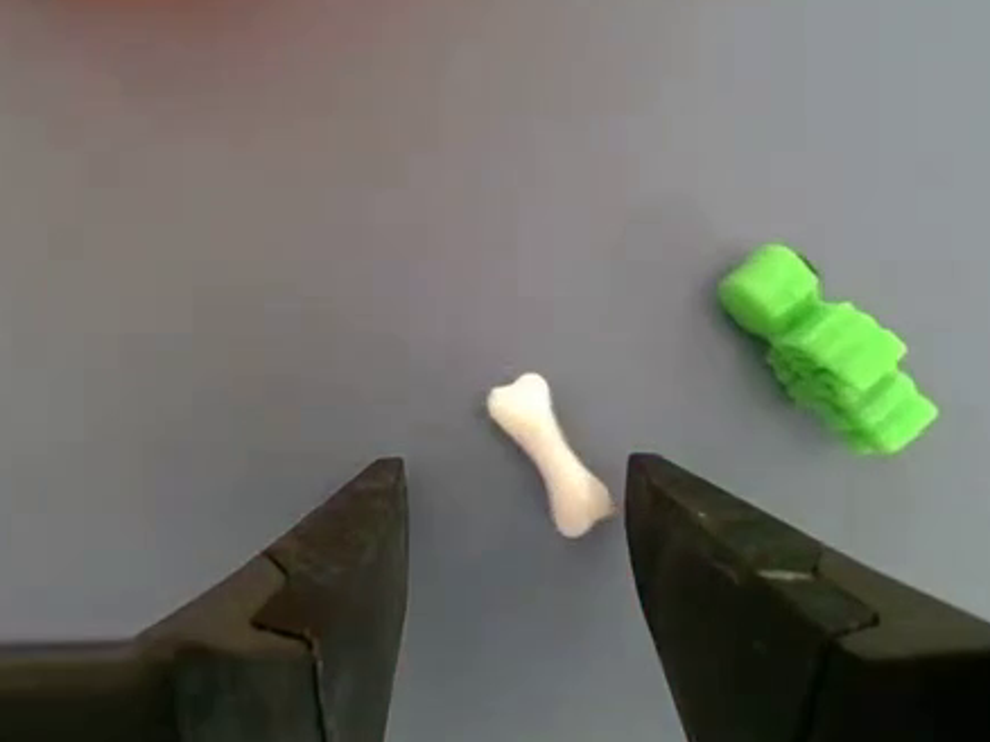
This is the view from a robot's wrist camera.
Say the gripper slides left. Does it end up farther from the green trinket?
yes
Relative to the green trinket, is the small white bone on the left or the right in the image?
left
